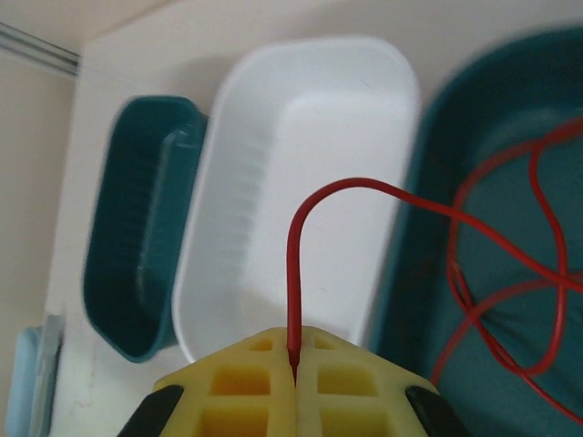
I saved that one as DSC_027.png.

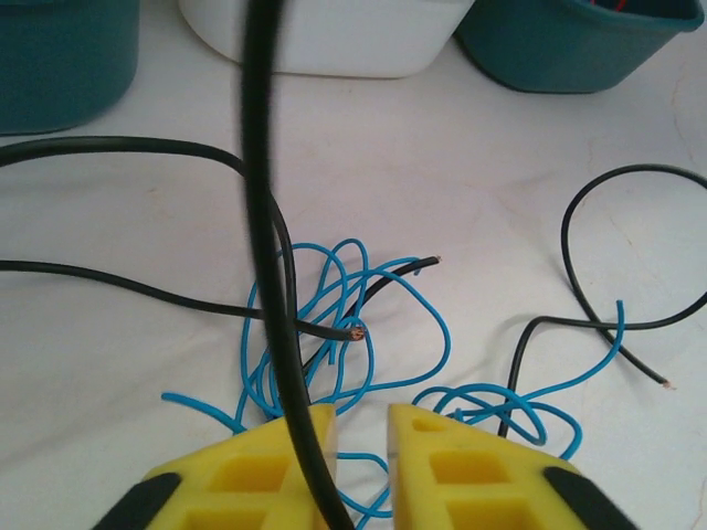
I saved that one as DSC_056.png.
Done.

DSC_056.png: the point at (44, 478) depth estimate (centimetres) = 11.4
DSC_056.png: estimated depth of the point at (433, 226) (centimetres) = 20.2
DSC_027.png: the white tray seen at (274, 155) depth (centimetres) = 31.6
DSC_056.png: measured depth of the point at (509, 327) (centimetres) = 19.0
